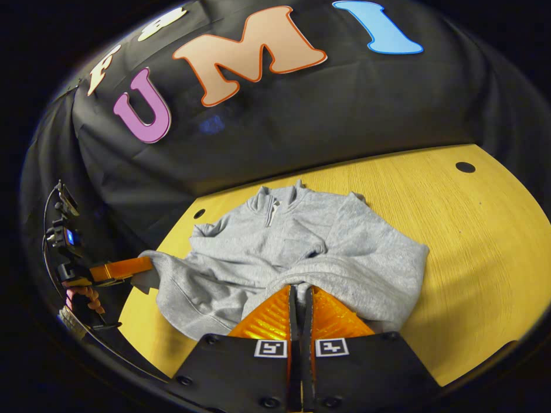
> From where the camera sits, does point (342, 310) lie nearer than point (281, 158)? Answer yes or no.
yes
> How far would I have to move to get from point (348, 316) to point (366, 147) in a straight line? I need it in cm. No need to be exact.
~51 centimetres
> Of the two, point (271, 190) and point (240, 84), which is closest to the camera?
point (240, 84)
> How far does the camera sit from point (429, 94)? I need it in cm. No need to be exact.
~28 centimetres
> What depth does the camera see point (348, 316) at? I need it in cm. No need to be exact.
~9 centimetres
> Estimate depth: point (366, 147). I need it in cm. No need to be exact.
~46 centimetres
